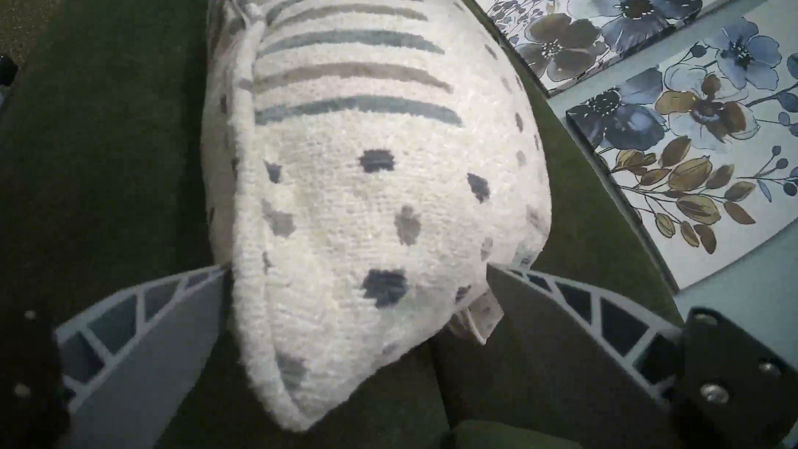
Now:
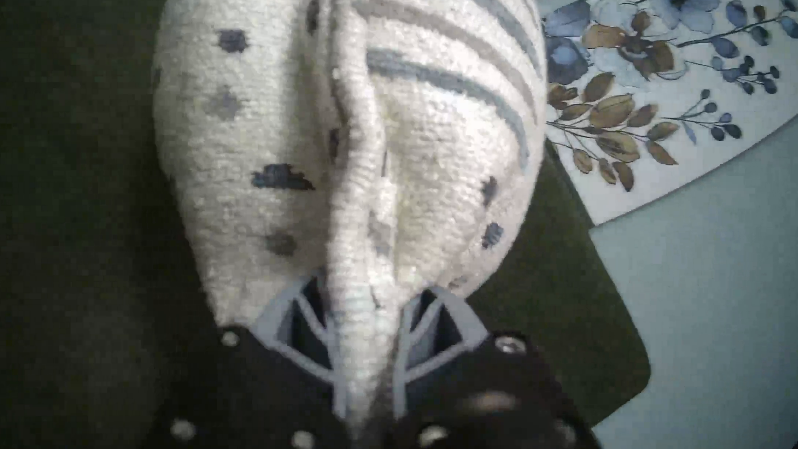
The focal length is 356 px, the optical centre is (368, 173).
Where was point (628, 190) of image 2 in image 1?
[711, 252]
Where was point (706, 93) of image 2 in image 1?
[777, 149]
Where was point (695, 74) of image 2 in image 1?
[765, 132]
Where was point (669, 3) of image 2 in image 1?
[735, 64]
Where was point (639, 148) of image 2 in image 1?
[719, 209]
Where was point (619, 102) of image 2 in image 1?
[696, 165]
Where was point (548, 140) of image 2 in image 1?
[629, 205]
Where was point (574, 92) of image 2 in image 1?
[652, 157]
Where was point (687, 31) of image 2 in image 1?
[754, 90]
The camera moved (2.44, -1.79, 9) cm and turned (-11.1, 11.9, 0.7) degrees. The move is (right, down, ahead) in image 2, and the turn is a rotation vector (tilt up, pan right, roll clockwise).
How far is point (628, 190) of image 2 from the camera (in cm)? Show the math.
In image 1: (711, 252)
Lens distortion: too large to triangulate
Estimated depth: about 83.7 cm
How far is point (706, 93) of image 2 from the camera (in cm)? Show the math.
In image 1: (777, 149)
Lens distortion: too large to triangulate
Estimated depth: about 81.2 cm
